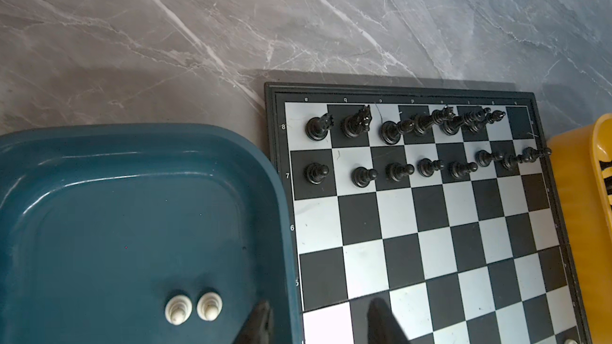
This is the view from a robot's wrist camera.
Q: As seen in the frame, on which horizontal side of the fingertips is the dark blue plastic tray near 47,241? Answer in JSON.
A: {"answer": "left"}
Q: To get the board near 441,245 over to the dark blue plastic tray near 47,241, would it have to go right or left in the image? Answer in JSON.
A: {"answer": "left"}
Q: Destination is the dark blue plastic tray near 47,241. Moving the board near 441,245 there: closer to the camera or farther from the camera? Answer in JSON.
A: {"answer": "closer"}
